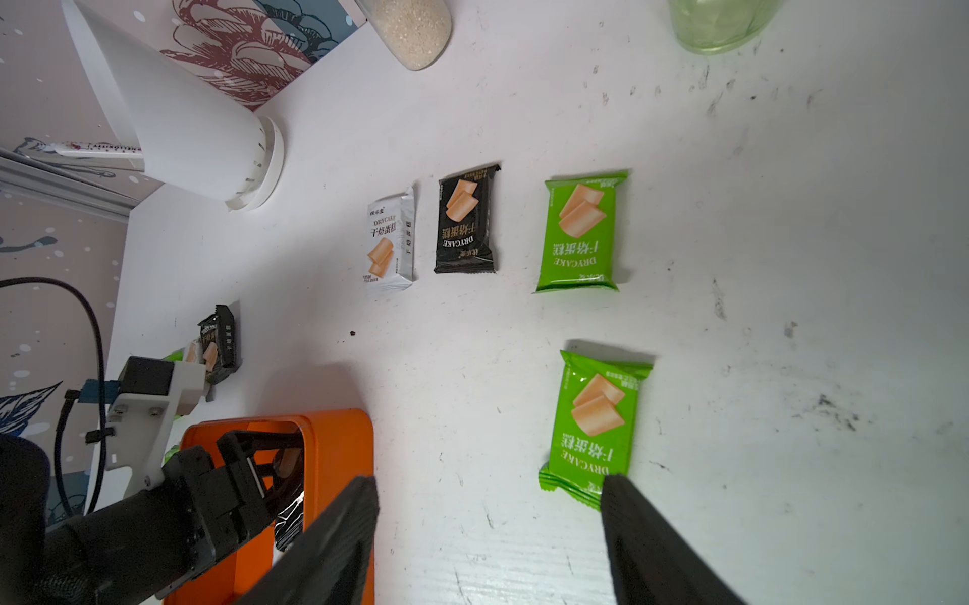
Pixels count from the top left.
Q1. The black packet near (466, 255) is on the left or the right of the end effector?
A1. left

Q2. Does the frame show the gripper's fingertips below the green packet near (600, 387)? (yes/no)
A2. Yes.

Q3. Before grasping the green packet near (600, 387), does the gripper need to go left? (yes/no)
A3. No.

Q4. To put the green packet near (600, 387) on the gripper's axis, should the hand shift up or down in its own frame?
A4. Down.

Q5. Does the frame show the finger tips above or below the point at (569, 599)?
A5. Above.

